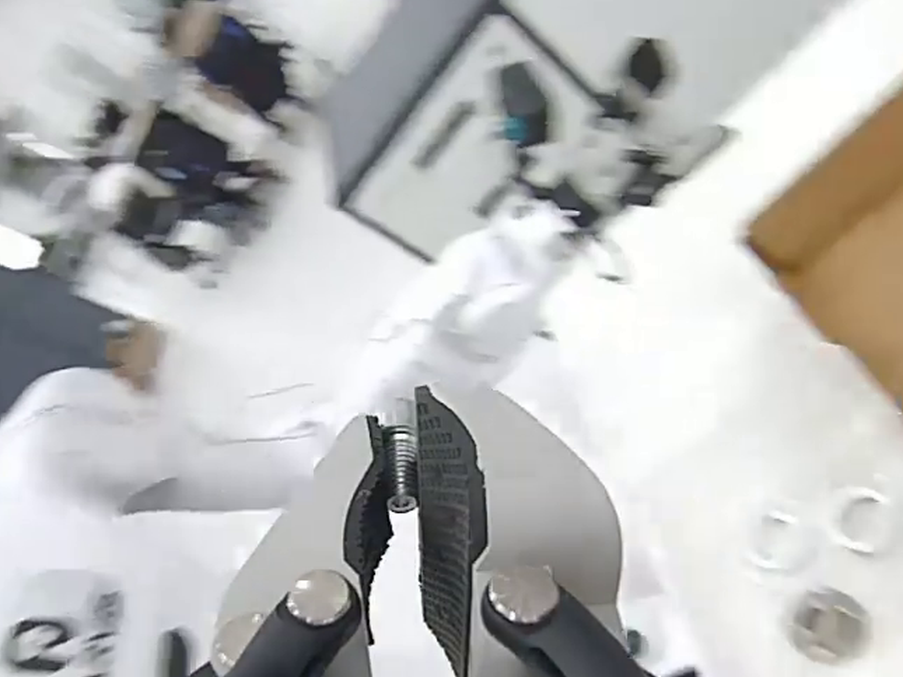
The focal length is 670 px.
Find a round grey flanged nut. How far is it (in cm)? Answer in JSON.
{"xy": [828, 620], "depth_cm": 48.7}
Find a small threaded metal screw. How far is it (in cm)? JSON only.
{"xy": [398, 459], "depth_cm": 12.8}
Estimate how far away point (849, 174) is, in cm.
57.7
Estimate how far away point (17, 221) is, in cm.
543.0
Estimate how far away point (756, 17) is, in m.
0.919
